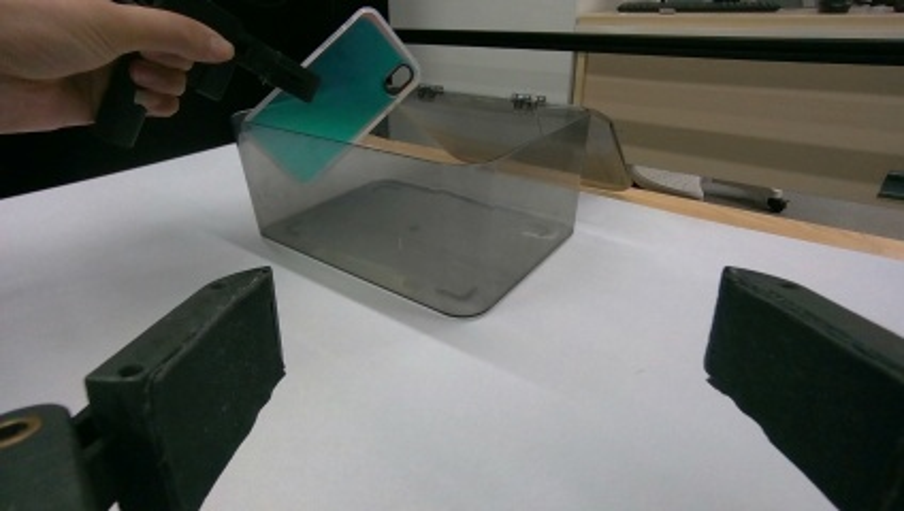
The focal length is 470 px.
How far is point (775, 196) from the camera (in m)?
1.838
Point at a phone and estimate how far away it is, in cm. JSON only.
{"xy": [363, 62], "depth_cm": 37.7}
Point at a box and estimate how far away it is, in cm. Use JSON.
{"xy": [431, 207], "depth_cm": 25.3}
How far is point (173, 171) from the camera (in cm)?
54.0
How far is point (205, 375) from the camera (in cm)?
6.8
